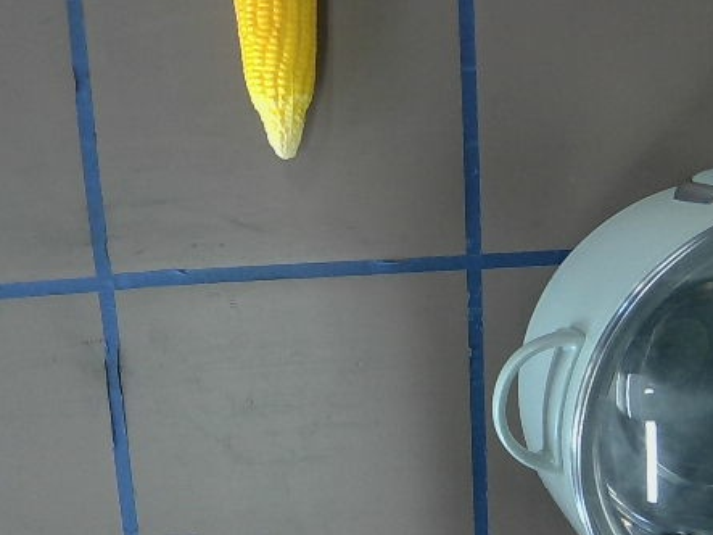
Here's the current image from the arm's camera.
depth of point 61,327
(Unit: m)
Point 61,327 sits about 0.489 meters away.
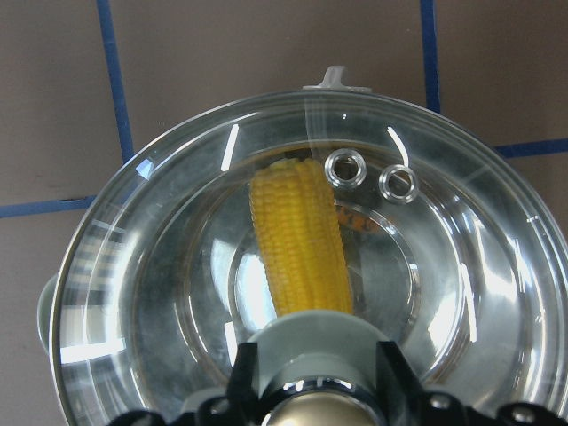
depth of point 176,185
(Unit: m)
Point 176,185 sits about 0.196 meters away.
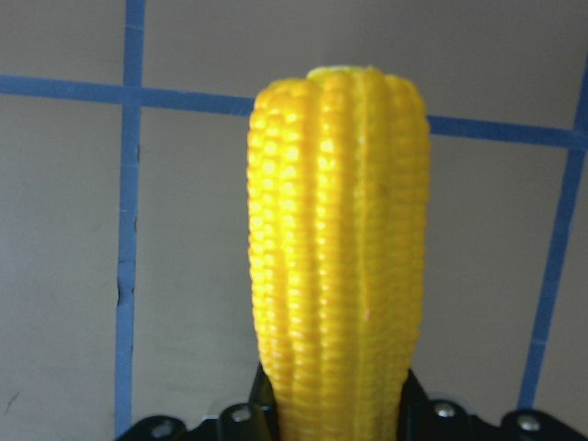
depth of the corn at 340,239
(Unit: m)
The corn at 340,239 sits about 0.105 meters away.
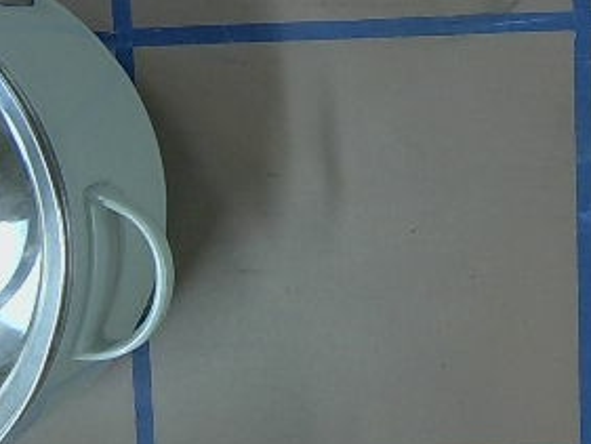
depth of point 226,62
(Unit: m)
Point 226,62 sits about 0.523 meters away.
